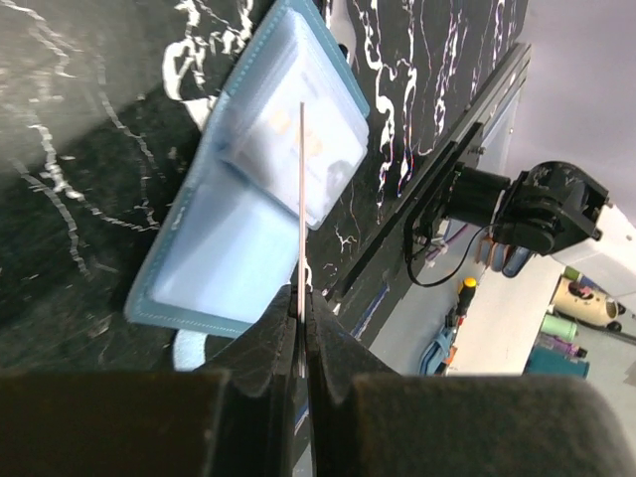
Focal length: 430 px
Question: which is nearer, the surface at <228, 209> or the surface at <441, 264>
Answer: the surface at <228, 209>

Question: I'd like the distance from the camera to the surface at <36, 32>.
Answer: 11.6 centimeters

Question: How far back from the lens is the surface at <48, 106>?
Answer: 12.5 centimeters

